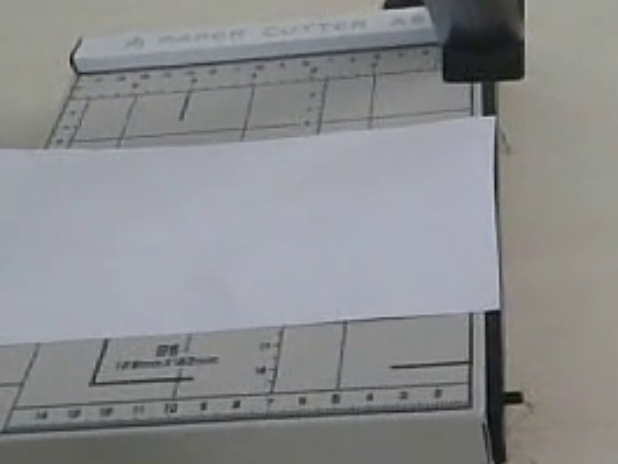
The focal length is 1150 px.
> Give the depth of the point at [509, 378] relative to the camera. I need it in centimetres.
38.0 centimetres
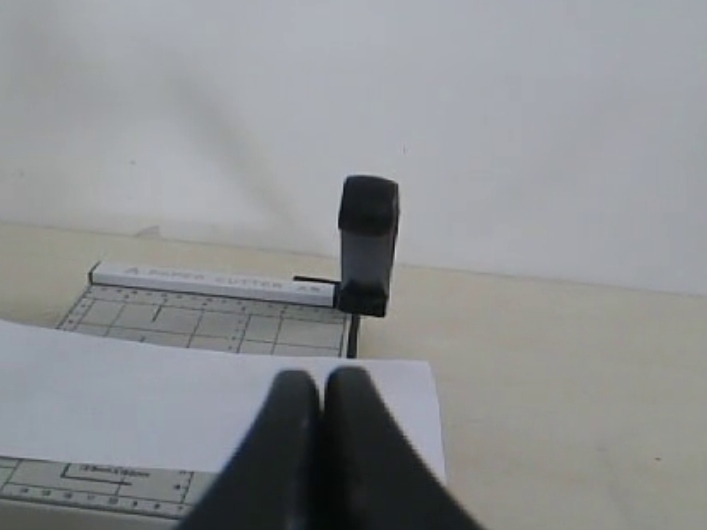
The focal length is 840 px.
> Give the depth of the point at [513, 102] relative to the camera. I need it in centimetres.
63.0 centimetres
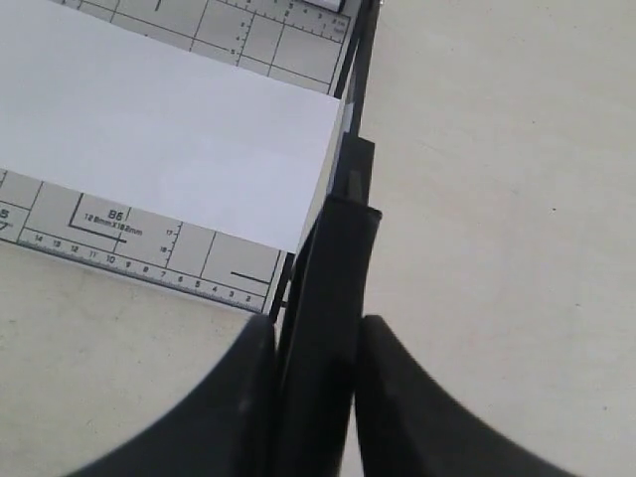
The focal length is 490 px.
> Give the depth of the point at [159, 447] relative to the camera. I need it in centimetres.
6.4 centimetres
